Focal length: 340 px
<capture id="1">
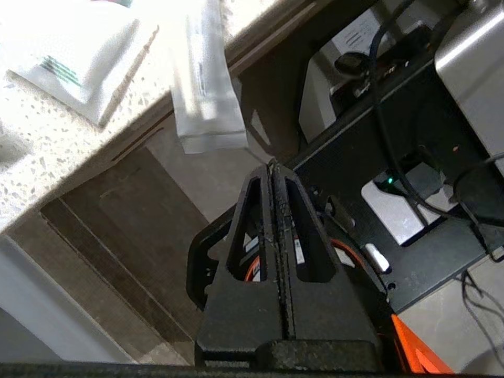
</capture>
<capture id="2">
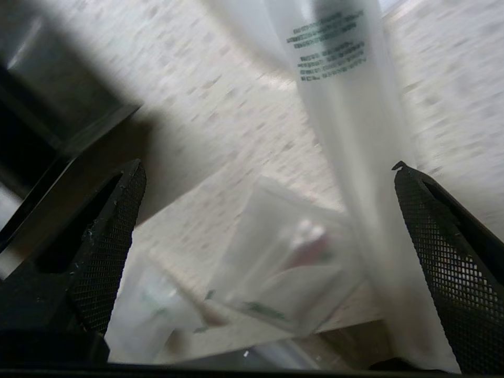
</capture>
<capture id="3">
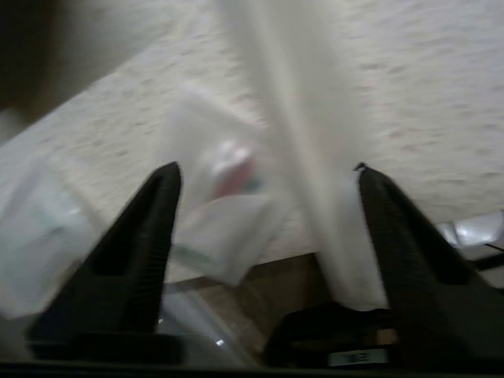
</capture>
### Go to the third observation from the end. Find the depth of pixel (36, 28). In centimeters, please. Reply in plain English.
Its depth is about 19.6 centimeters.

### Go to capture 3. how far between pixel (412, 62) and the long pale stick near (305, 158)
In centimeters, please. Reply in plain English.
~5.1 centimeters

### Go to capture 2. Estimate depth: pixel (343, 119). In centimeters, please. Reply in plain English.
About 13.1 centimeters from the camera.

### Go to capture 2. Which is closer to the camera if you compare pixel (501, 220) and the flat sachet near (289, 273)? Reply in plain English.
Going with pixel (501, 220).

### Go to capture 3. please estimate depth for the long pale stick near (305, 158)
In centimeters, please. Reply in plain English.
Roughly 14.4 centimeters.

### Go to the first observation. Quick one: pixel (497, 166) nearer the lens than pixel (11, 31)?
No

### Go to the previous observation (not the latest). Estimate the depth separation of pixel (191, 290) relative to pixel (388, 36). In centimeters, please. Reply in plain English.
Looks like 12.1 centimeters.

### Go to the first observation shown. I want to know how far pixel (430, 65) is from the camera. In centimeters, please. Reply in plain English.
It's about 22.6 centimeters away.

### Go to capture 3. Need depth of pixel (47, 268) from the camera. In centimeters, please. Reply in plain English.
That's 19.8 centimeters.

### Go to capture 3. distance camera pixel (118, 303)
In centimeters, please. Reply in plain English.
Roughly 7.2 centimeters from the viewpoint.

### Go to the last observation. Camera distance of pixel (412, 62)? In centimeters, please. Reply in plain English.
Estimated at 11.6 centimeters.

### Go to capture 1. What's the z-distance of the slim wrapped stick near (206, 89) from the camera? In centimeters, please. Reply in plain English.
The depth is 19.8 centimeters.

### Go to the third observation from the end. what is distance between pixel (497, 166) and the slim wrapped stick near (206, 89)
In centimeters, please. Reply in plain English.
roughly 20.6 centimeters

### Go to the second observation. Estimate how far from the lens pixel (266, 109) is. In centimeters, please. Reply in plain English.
That's 14.1 centimeters.

